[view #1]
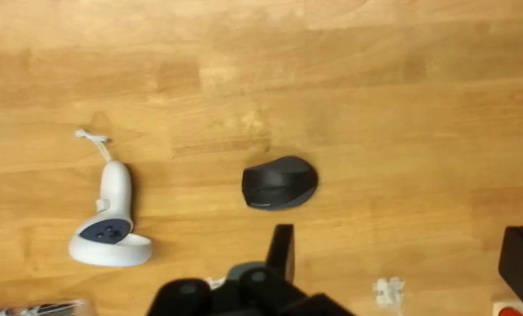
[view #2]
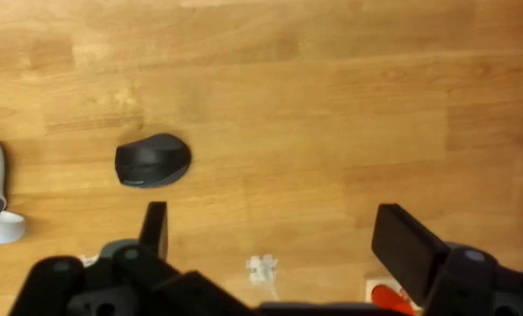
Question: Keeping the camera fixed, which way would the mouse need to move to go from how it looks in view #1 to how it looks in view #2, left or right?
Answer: left

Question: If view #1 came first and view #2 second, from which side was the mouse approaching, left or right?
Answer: right

